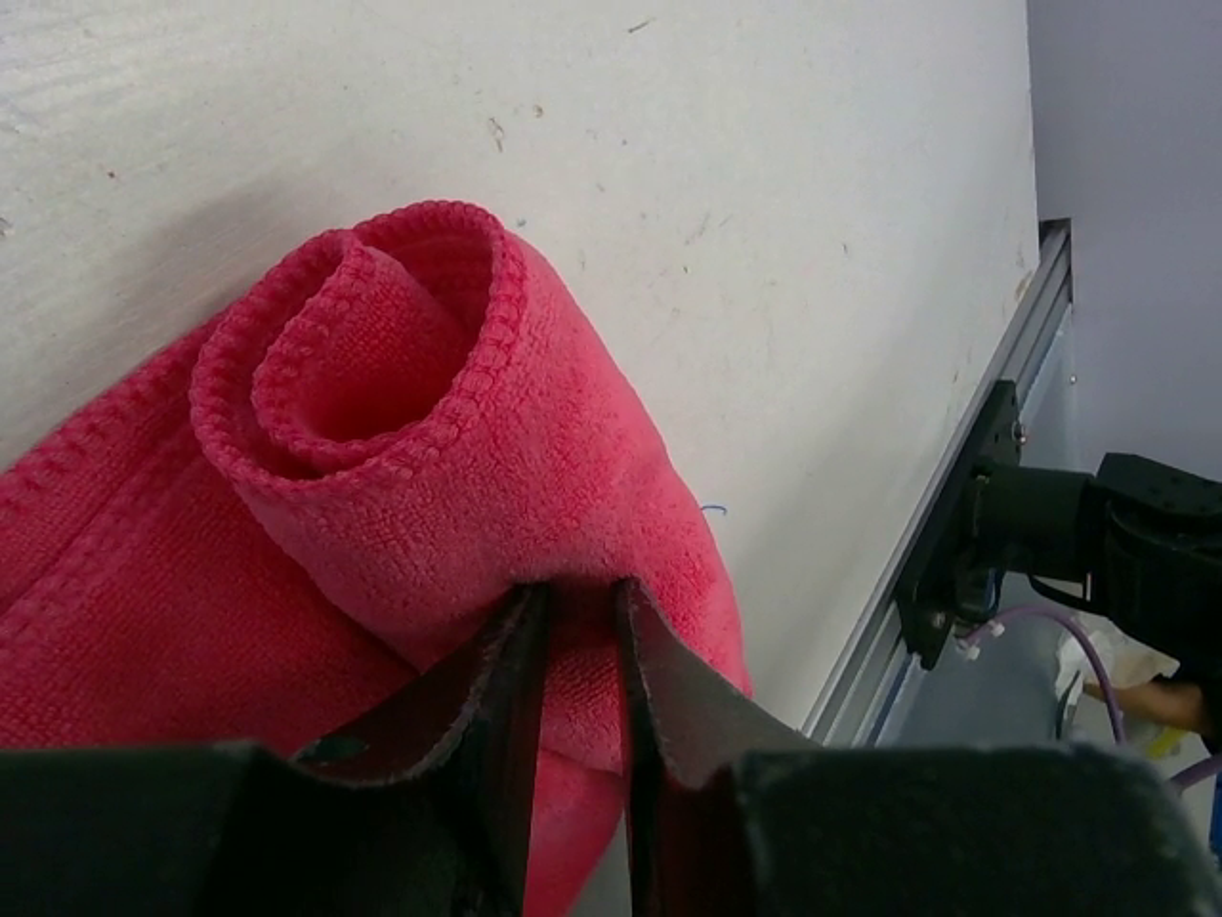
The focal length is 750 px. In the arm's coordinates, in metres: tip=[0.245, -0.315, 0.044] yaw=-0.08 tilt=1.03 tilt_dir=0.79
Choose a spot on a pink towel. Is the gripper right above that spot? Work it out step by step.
Pink towel: at (401, 434)
Where the gripper would land: (470, 555)
Offset right in the image ≈ -0.046 m
Offset up in the image ≈ 0.033 m
Image right, in the arm's axes = (cos(yaw), sin(yaw)) = (cos(-0.08), sin(-0.08)) = (0.997, -0.080)
Image up, in the arm's axes = (-sin(yaw), cos(yaw)) = (0.080, 0.997)
Move = offset right × image right + offset up × image up = -0.046 × (0.997, -0.080) + 0.033 × (0.080, 0.997) = (-0.043, 0.037) m
Target = tip + move = (0.245, -0.315) + (-0.043, 0.037) = (0.202, -0.278) m
Distance to move = √((-0.043)² + 0.037²) = 0.057 m
Lined up (within 0.02 m)? 0.057 ≥ 0.02, so no
